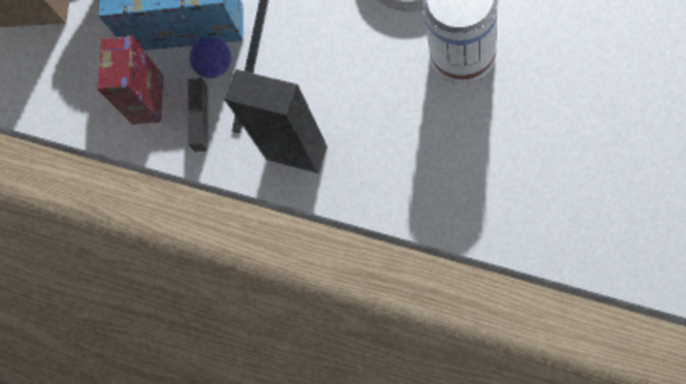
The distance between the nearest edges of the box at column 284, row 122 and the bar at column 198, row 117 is 6 centimeters.
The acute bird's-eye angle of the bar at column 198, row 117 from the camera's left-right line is 87°.
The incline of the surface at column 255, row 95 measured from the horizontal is 0°.
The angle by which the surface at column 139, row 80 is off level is 90°.
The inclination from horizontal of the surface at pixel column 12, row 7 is 90°.
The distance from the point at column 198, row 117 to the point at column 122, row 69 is 9 centimeters.
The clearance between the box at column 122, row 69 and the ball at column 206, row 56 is 4 centimeters.
